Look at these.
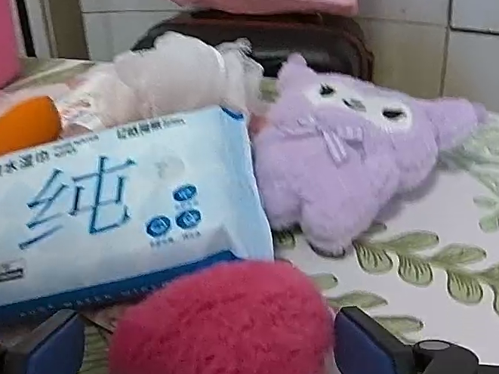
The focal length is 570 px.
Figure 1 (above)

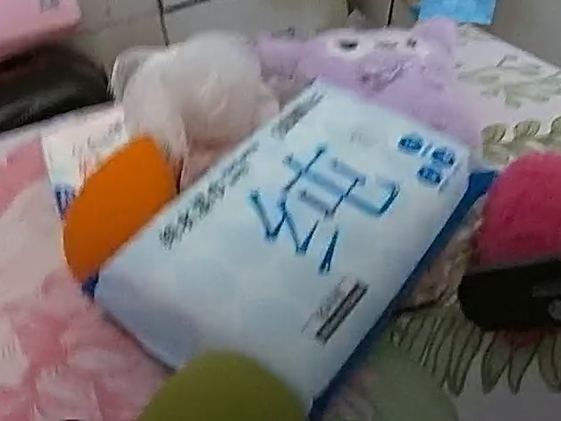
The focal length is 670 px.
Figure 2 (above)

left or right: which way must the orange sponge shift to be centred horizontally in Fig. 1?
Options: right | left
right
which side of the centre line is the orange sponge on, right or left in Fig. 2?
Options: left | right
left
